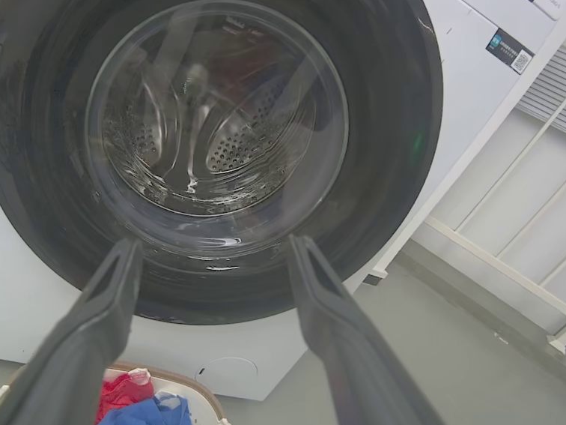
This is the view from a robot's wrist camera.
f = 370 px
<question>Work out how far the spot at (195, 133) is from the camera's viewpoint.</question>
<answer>Approximately 45.3cm.</answer>
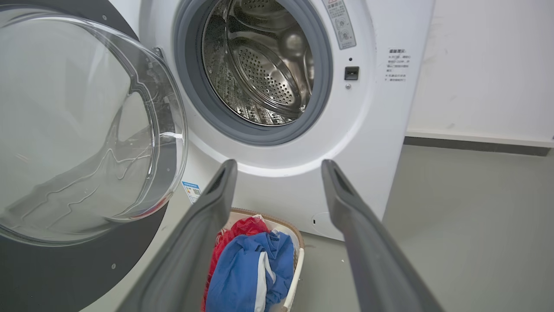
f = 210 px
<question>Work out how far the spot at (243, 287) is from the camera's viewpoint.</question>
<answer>Approximately 43.3cm.</answer>
